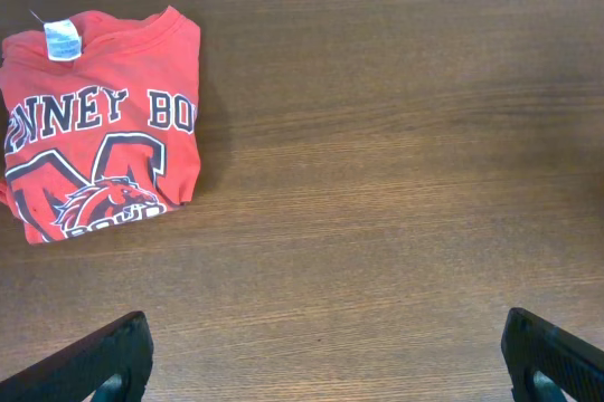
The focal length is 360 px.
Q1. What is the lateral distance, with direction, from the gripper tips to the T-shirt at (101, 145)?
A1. left 18.7 cm

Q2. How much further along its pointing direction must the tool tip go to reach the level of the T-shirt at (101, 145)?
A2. around 21.4 cm

